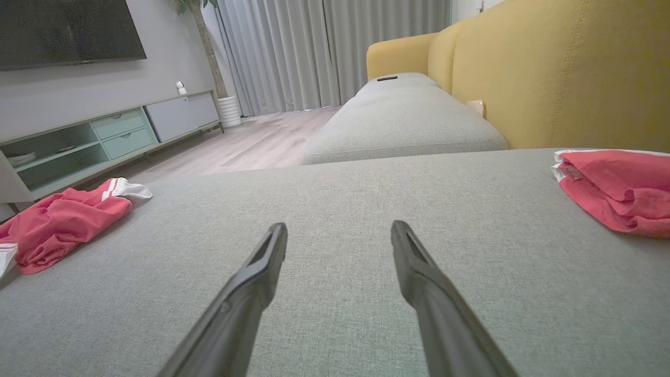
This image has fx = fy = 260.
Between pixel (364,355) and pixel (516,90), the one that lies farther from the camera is pixel (516,90).
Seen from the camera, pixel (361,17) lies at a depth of 3.24m.
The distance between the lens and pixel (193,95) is 2.67m.
